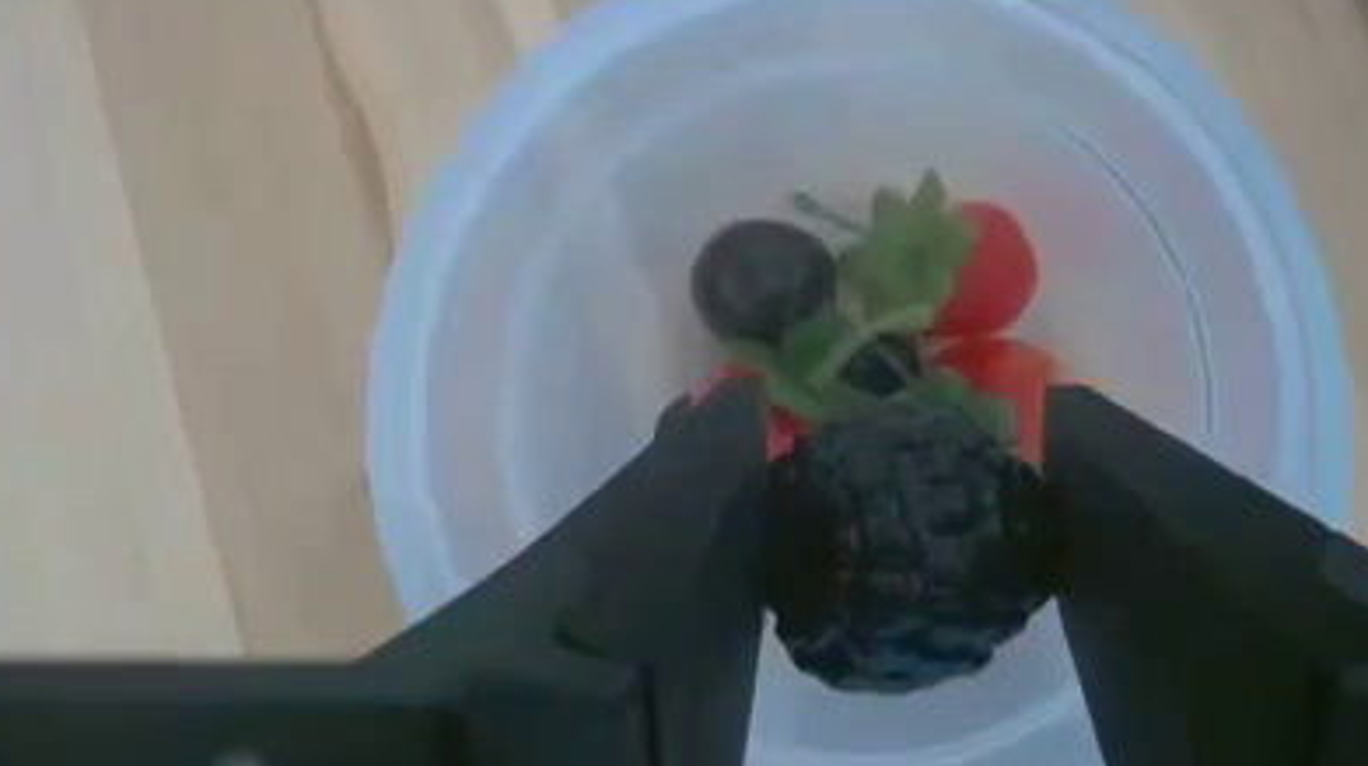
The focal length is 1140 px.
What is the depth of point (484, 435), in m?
0.127
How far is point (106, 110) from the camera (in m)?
0.223
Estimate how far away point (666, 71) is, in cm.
13.3
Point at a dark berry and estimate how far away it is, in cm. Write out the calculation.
Location: (914, 519)
Edge pixels: (913, 403), (913, 687)
Apparent size = 687 - 403 = 284 px
Real size ~ 2.4 cm
Depth = focal length * real size / apparent size = 1140 * 2.4 / 284 = 9.6 cm
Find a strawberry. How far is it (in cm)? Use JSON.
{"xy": [1009, 369], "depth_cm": 16.3}
